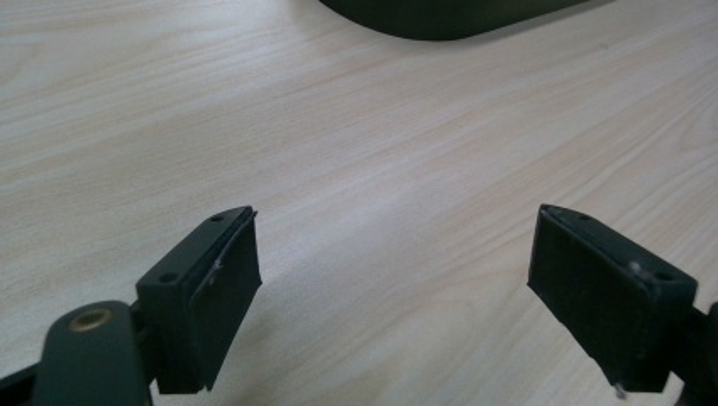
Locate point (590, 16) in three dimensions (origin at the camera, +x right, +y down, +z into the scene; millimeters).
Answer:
(160, -130, 252)

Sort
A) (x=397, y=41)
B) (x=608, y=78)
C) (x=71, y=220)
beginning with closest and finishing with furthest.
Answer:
(x=71, y=220)
(x=397, y=41)
(x=608, y=78)

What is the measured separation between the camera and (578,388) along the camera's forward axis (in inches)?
5.33

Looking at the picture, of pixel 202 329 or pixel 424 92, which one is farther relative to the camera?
pixel 424 92

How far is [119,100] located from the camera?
0.149 meters

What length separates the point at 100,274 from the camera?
0.120 m

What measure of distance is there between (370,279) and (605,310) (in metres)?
0.080

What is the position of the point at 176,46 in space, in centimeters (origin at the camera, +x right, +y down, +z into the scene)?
(-8.3, -7.2, 16.7)

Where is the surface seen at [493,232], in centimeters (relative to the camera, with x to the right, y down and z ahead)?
(5.8, 1.3, 15.8)

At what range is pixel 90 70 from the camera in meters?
0.152

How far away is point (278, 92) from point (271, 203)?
0.186 ft

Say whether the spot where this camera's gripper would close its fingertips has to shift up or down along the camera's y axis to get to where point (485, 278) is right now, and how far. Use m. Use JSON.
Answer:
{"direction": "down", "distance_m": 0.023}

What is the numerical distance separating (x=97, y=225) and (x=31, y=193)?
0.026m

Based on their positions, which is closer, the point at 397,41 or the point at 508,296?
the point at 508,296

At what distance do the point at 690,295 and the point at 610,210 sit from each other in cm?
13.4

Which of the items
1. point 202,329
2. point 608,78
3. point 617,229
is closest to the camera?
point 202,329

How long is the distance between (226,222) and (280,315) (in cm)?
5.2

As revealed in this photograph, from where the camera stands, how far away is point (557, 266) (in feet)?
0.285

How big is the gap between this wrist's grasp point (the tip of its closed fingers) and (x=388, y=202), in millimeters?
41

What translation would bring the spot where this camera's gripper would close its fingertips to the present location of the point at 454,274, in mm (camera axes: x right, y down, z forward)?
(28, 21, 32)

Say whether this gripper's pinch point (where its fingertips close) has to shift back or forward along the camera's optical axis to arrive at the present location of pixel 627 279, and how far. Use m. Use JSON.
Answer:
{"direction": "back", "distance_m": 0.047}

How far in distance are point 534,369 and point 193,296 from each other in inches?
4.94

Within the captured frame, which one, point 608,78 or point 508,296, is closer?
point 508,296

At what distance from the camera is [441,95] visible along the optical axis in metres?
0.188

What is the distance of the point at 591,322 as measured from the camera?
0.251 feet

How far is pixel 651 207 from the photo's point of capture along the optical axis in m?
0.184

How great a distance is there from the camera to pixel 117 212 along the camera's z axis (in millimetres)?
130
